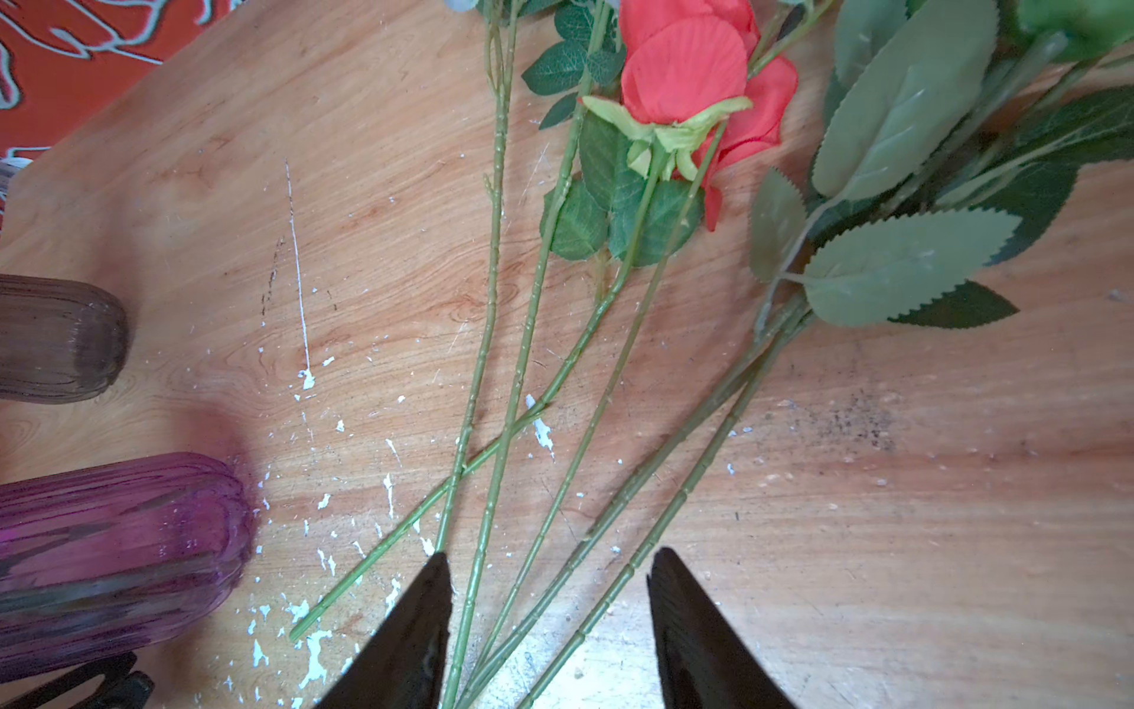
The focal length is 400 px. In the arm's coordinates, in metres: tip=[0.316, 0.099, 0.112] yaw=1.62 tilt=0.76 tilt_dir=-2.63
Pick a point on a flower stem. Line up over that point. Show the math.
Flower stem: at (730, 382)
Going straight down, the gripper lands at: (622, 508)
Error right in the image ≈ 0.045 m
Error up in the image ≈ 0.047 m
Image right, in the arm's axes = (cos(yaw), sin(yaw)) = (cos(1.62), sin(1.62)) = (-0.049, 0.999)
Image up, in the arm's axes = (-sin(yaw), cos(yaw)) = (-0.999, -0.049)
Move = error right × image right + error up × image up = 0.045 × (-0.049, 0.999) + 0.047 × (-0.999, -0.049) = (-0.049, 0.043) m
Goal = tip + move = (0.316, 0.099) + (-0.049, 0.043) = (0.267, 0.142) m
Distance to move = √((-0.049)² + 0.043²) = 0.065 m
Lined up before the move (within 0.02 m)? 0.065 ≥ 0.02, so no
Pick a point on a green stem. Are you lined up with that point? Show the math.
Green stem: at (797, 326)
Going straight down, the gripper lands at: (622, 508)
Error right in the image ≈ 0.071 m
Error up in the image ≈ 0.067 m
Image right, in the arm's axes = (cos(yaw), sin(yaw)) = (cos(1.62), sin(1.62)) = (-0.049, 0.999)
Image up, in the arm's axes = (-sin(yaw), cos(yaw)) = (-0.999, -0.049)
Move = error right × image right + error up × image up = 0.071 × (-0.049, 0.999) + 0.067 × (-0.999, -0.049) = (-0.070, 0.068) m
Goal = tip + move = (0.316, 0.099) + (-0.070, 0.068) = (0.246, 0.167) m
Distance to move = √((-0.070)² + 0.068²) = 0.098 m
Lined up (within 0.02 m)? 0.098 ≥ 0.02, so no
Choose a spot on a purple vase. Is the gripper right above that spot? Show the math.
Purple vase: at (124, 540)
Going straight down, the gripper lands at: (622, 508)
Error right in the image ≈ -0.276 m
Error up in the image ≈ -0.026 m
Image right, in the arm's axes = (cos(yaw), sin(yaw)) = (cos(1.62), sin(1.62)) = (-0.049, 0.999)
Image up, in the arm's axes = (-sin(yaw), cos(yaw)) = (-0.999, -0.049)
Move = error right × image right + error up × image up = -0.276 × (-0.049, 0.999) + (-0.026) × (-0.999, -0.049) = (0.039, -0.274) m
Goal = tip + move = (0.316, 0.099) + (0.039, -0.274) = (0.355, -0.175) m
Distance to move = √(0.039² + (-0.274)²) = 0.277 m
Lined up (within 0.02 m)? 0.277 ≥ 0.02, so no
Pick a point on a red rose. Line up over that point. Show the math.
Red rose: at (691, 40)
Going straight down, the gripper lands at: (622, 508)
Error right in the image ≈ 0.041 m
Error up in the image ≈ 0.169 m
Image right, in the arm's axes = (cos(yaw), sin(yaw)) = (cos(1.62), sin(1.62)) = (-0.049, 0.999)
Image up, in the arm's axes = (-sin(yaw), cos(yaw)) = (-0.999, -0.049)
Move = error right × image right + error up × image up = 0.041 × (-0.049, 0.999) + 0.169 × (-0.999, -0.049) = (-0.171, 0.033) m
Goal = tip + move = (0.316, 0.099) + (-0.171, 0.033) = (0.145, 0.132) m
Distance to move = √((-0.171)² + 0.033²) = 0.174 m
Lined up before the move (within 0.02 m)? 0.174 ≥ 0.02, so no
